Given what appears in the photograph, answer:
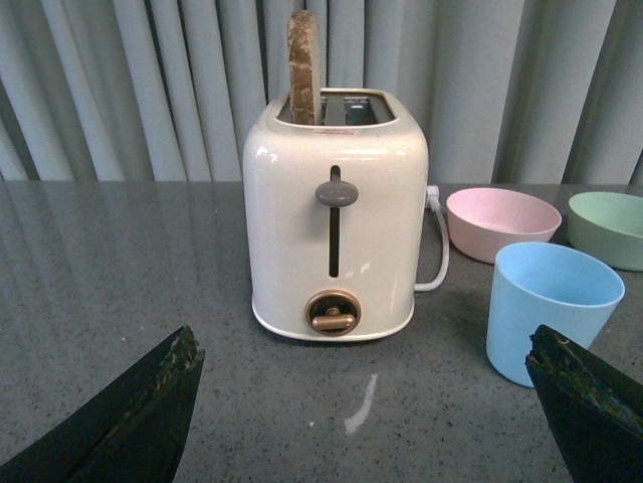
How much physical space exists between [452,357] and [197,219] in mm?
351

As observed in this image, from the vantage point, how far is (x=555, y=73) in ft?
1.79

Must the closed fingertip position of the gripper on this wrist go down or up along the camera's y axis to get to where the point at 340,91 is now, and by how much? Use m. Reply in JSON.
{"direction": "up", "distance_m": 0.178}

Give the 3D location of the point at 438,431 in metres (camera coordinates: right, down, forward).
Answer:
(0.073, 0.114, 0.248)

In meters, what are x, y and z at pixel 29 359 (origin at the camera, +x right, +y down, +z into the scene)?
(-0.221, 0.085, 0.301)

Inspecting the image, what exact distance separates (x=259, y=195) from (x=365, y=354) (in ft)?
0.47

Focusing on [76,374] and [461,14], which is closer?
[76,374]

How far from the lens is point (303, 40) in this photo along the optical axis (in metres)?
0.28

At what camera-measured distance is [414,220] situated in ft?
0.87

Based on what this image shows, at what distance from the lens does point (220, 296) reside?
369 mm

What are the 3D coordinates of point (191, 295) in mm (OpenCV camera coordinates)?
(-120, 44, 371)

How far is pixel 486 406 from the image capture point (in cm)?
26.5

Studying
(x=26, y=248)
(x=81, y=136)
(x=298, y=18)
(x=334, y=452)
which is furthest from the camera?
(x=81, y=136)

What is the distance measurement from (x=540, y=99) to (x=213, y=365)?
0.57 metres

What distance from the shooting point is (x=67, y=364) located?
0.30 meters

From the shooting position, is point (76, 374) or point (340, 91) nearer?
point (76, 374)

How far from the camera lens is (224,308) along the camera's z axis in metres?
0.35

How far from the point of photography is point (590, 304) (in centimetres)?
27.2

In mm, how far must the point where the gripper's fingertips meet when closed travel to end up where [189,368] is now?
41

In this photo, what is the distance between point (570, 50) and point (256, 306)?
1.738 feet

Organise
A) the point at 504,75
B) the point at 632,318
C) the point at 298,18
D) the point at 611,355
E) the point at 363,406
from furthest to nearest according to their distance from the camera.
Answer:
1. the point at 504,75
2. the point at 632,318
3. the point at 611,355
4. the point at 298,18
5. the point at 363,406

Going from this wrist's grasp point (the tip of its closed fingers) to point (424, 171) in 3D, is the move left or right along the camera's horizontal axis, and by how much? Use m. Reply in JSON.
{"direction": "right", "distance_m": 0.057}

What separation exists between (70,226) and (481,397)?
49.2 centimetres

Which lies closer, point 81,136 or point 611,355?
point 611,355

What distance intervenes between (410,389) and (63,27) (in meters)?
0.60

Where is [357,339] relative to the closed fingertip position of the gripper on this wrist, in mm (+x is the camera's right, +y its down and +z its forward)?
(18, 47, 197)

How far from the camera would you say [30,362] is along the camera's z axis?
0.977ft
